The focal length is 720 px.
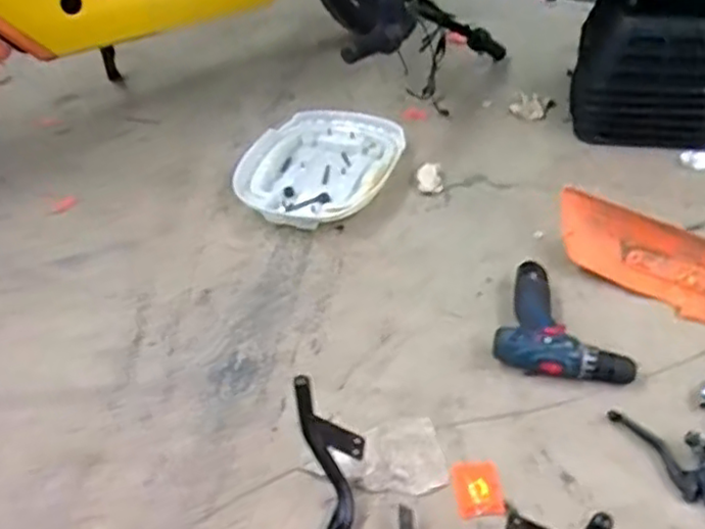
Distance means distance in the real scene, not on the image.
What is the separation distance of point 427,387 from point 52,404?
49.3 centimetres

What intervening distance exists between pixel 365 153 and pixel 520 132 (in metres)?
0.31

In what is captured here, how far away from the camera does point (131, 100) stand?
4.769 feet

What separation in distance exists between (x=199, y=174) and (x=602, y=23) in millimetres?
804

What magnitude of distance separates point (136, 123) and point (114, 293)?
0.45 meters

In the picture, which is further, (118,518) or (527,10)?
(527,10)

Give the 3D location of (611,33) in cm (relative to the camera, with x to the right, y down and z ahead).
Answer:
(46.8, -41.8, 130.2)

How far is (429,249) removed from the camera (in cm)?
117.3

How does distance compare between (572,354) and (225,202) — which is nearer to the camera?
(572,354)

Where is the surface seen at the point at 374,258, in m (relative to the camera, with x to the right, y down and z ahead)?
(0.035, -0.009, 1.155)

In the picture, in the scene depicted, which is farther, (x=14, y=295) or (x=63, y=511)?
(x=14, y=295)

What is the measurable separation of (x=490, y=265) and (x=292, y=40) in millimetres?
885

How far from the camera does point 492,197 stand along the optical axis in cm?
128.1

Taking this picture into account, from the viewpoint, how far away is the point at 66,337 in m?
1.03

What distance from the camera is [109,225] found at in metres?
1.23

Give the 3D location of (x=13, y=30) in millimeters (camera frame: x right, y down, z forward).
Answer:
(-546, -378, 1163)

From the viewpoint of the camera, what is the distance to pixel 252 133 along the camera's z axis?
141.8 cm

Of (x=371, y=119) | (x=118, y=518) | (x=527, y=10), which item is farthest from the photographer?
(x=527, y=10)

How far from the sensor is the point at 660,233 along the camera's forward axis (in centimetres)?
111.7

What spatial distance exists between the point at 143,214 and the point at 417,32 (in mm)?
668

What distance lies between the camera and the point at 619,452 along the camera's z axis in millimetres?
868

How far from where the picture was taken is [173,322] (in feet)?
3.45

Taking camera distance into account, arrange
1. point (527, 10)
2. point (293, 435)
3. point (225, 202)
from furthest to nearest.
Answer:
point (527, 10)
point (225, 202)
point (293, 435)
